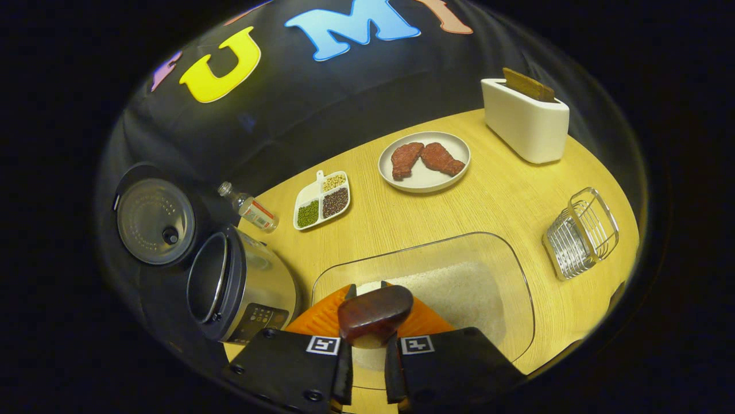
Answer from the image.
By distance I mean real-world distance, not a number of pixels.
Euclidean point [439, 195]–point [421, 85] = 441 mm.
lens-to-point [492, 208] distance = 263 mm.
point [439, 195] z-depth = 326 mm.
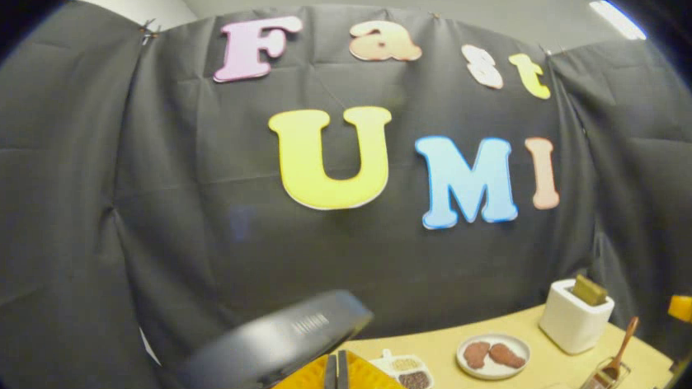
Euclidean point [520, 216]–point [470, 122] = 420 mm.
lens-to-point [195, 241] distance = 700 mm.
point [183, 213] z-depth = 697 mm.
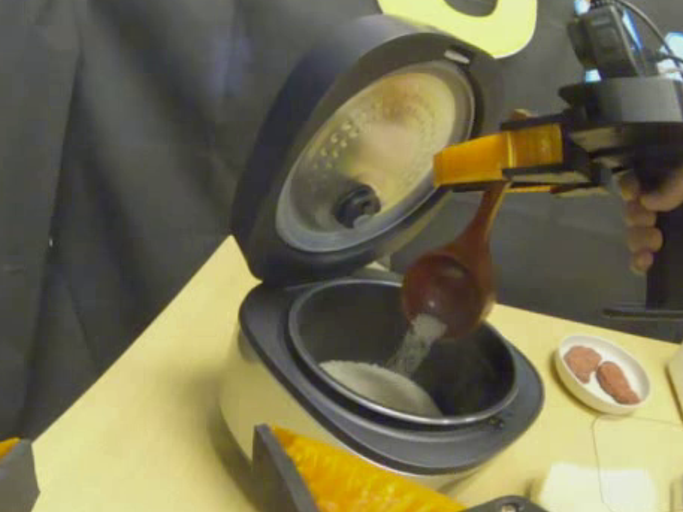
Euclidean point [308, 82]–point [169, 129] = 657 mm.
lens-to-point [169, 129] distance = 856 mm.
point [142, 215] z-depth = 921 mm.
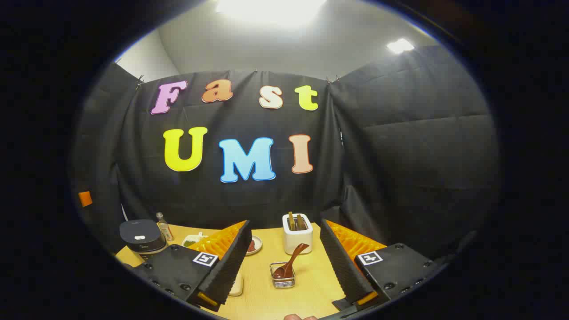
Euclidean point [248, 191]–point [219, 114] = 627 mm.
lens-to-point [276, 106] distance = 1022 mm.
point [260, 64] z-depth = 1116 mm.
